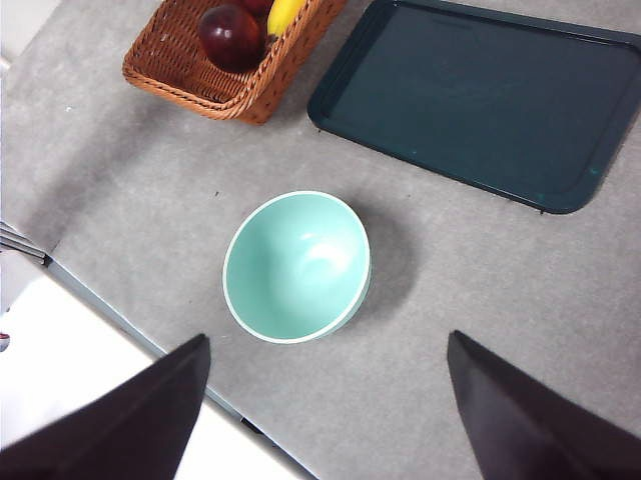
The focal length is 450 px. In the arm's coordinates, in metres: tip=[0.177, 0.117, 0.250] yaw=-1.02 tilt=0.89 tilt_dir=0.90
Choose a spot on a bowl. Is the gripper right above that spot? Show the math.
Bowl: at (296, 267)
Going straight down, the gripper lands at: (452, 414)
Error right in the picture ≈ -0.119 m
Error up in the picture ≈ 0.121 m
Picture right, in the arm's axes = (cos(yaw), sin(yaw)) = (cos(-1.02), sin(-1.02)) = (0.523, -0.852)
Picture up, in the arm's axes = (-sin(yaw), cos(yaw)) = (0.852, 0.523)
Move = error right × picture right + error up × picture up = -0.119 × (0.523, -0.852) + 0.121 × (0.852, 0.523) = (0.041, 0.165) m
Target = tip + move = (0.177, 0.117) + (0.041, 0.165) = (0.218, 0.282) m
Distance to move = √(0.041² + 0.165²) = 0.170 m
Lined up (within 0.02 m)? 0.170 ≥ 0.02, so no
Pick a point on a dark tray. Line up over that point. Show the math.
Dark tray: at (515, 105)
Going straight down, the gripper lands at: (452, 414)
Error right in the picture ≈ 0.079 m
Error up in the picture ≈ 0.237 m
Picture right, in the arm's axes = (cos(yaw), sin(yaw)) = (cos(-1.02), sin(-1.02)) = (0.523, -0.852)
Picture up, in the arm's axes = (-sin(yaw), cos(yaw)) = (0.852, 0.523)
Move = error right × picture right + error up × picture up = 0.079 × (0.523, -0.852) + 0.237 × (0.852, 0.523) = (0.243, 0.057) m
Target = tip + move = (0.177, 0.117) + (0.243, 0.057) = (0.420, 0.174) m
Distance to move = √(0.243² + 0.057²) = 0.250 m
Lined up before moving (within 0.02 m)? 0.250 ≥ 0.02, so no
